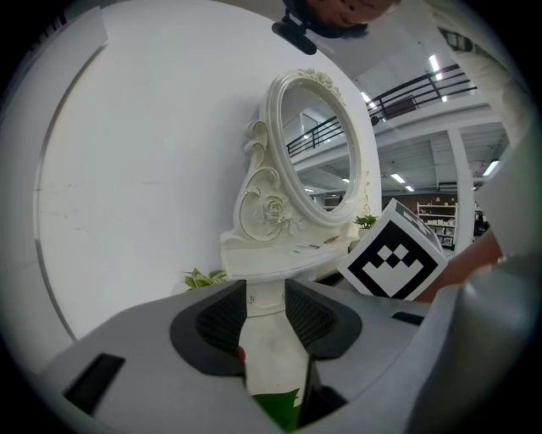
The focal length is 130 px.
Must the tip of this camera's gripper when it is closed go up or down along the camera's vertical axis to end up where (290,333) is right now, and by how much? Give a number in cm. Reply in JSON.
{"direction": "down", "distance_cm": 12.9}

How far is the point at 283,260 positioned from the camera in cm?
22.4

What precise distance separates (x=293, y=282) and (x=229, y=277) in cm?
10.0

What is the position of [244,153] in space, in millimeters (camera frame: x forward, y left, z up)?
(334, 69, 178)

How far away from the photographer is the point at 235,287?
0.10 metres

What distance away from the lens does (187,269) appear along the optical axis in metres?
0.29

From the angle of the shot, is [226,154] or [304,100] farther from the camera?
[304,100]

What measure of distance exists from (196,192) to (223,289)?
0.29 m

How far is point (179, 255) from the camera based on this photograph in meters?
0.29

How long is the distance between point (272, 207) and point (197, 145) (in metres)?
0.26

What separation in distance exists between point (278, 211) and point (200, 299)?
0.25m

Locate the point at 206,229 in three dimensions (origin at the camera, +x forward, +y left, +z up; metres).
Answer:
(0.314, 0.164, -0.034)

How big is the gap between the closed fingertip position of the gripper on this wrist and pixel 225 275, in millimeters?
100

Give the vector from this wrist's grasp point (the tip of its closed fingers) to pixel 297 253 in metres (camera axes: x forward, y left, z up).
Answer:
(0.146, -0.051, -0.025)

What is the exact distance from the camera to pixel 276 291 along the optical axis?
19.4 cm

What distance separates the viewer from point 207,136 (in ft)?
0.97

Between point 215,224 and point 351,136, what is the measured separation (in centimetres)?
72.0

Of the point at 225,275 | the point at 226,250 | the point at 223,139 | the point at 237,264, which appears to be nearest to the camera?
the point at 225,275

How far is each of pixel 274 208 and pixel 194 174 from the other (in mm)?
227

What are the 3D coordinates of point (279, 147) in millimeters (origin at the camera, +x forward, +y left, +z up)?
(302, -25, 176)

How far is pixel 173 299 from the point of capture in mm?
63

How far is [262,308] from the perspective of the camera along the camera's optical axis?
186 millimetres

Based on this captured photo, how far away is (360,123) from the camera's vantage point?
22.72 inches

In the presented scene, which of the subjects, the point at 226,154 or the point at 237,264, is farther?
the point at 226,154

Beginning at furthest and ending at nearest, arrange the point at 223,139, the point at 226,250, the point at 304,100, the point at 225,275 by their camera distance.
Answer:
1. the point at 304,100
2. the point at 223,139
3. the point at 226,250
4. the point at 225,275

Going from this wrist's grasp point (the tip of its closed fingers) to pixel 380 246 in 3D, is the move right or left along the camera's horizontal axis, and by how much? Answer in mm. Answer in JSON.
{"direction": "right", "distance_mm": 73}

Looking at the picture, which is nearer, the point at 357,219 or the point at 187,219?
the point at 187,219
